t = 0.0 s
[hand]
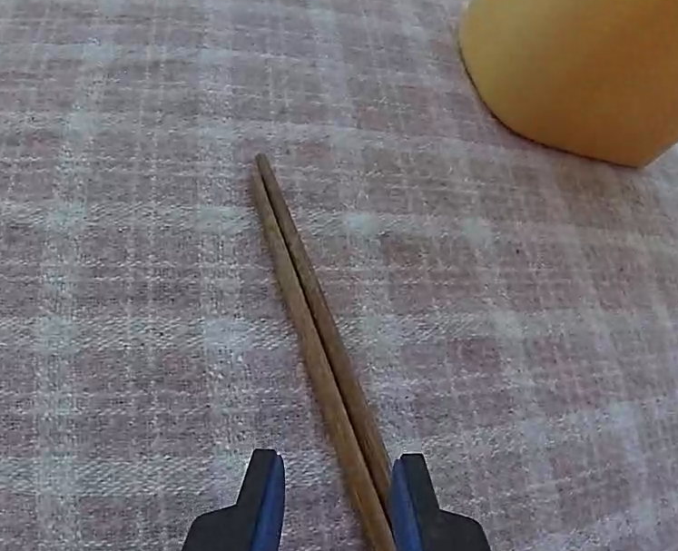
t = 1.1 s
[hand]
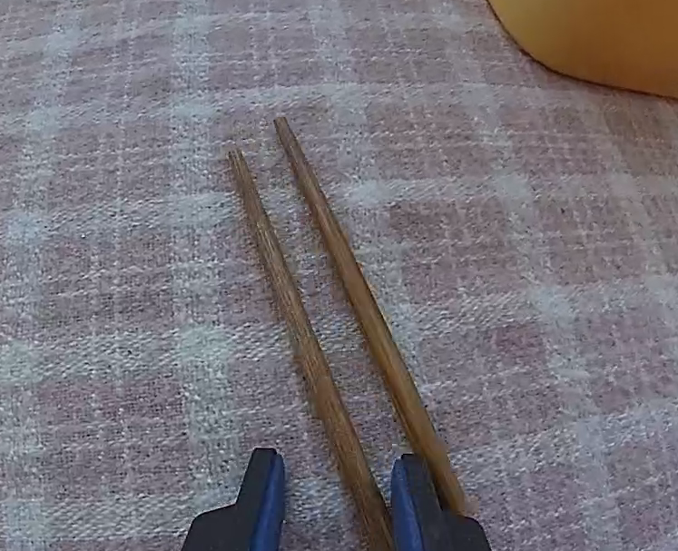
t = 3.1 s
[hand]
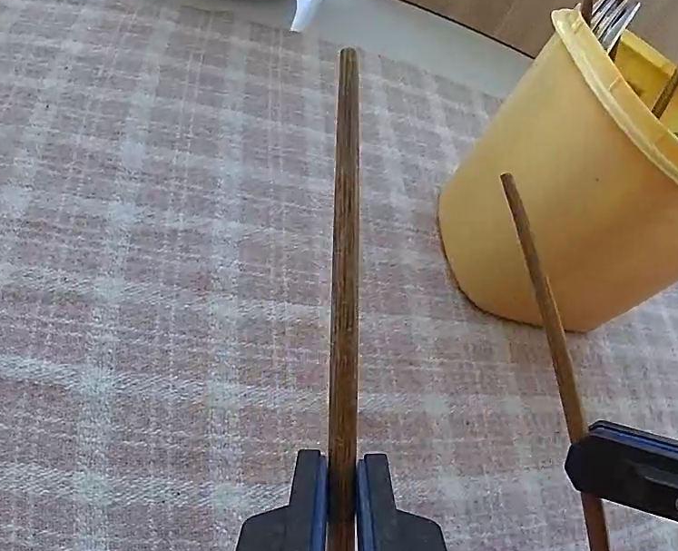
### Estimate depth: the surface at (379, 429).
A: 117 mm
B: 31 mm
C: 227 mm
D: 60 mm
C

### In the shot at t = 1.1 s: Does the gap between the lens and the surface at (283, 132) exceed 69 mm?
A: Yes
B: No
A

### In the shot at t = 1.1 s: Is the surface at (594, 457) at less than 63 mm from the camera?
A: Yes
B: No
B

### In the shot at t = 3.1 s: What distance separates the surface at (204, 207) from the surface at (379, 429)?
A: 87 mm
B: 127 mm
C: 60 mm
B

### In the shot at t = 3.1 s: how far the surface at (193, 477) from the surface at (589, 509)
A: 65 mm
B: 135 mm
B

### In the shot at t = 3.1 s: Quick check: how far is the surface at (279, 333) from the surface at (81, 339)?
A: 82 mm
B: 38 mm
A

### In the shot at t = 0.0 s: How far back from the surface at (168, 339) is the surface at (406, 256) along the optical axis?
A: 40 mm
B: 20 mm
A

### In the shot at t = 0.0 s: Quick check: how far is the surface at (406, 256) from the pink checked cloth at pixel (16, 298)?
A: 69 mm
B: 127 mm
B

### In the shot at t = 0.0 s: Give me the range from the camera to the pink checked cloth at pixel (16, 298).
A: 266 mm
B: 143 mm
B

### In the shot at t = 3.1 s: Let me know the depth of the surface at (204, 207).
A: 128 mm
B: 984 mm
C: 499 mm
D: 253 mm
D

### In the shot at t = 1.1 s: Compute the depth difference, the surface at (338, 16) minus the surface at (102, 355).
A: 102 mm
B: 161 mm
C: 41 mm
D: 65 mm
D

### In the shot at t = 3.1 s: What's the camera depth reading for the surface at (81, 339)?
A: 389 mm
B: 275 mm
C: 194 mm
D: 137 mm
C

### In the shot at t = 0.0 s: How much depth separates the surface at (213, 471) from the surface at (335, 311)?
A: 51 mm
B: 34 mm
B

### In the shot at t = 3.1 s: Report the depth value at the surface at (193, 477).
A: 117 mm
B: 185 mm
B

